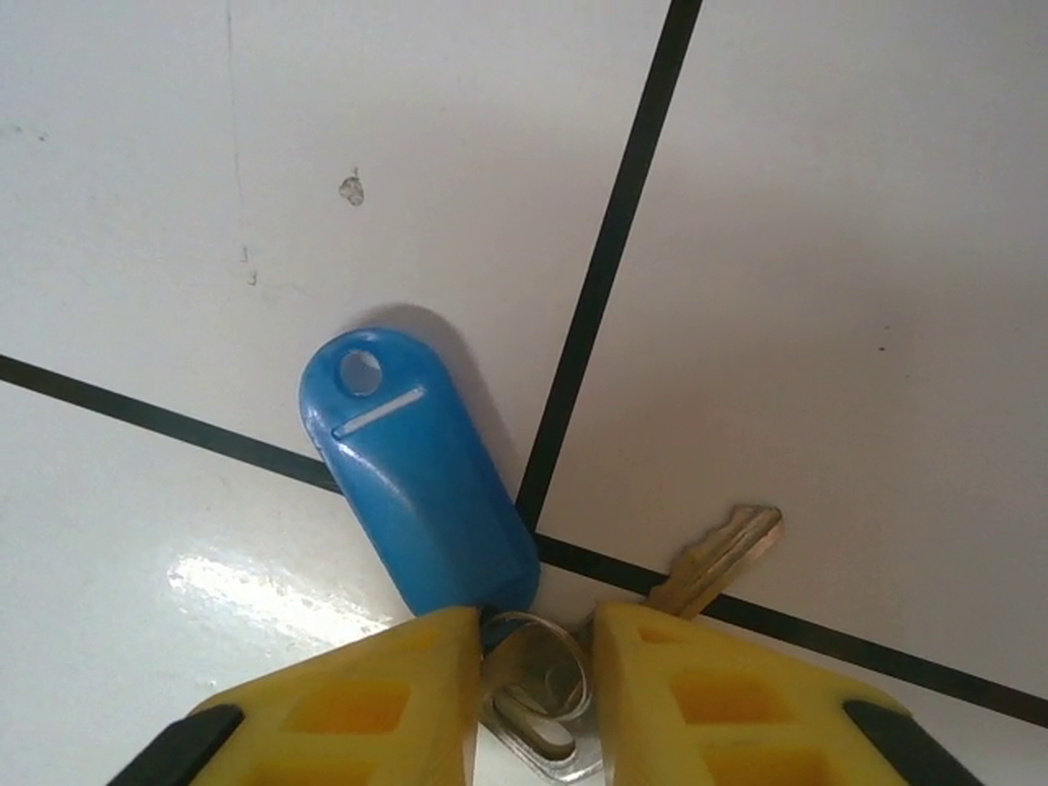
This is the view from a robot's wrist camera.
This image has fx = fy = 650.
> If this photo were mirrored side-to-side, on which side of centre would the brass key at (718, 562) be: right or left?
left
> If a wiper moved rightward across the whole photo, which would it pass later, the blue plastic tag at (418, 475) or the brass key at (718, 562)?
the brass key
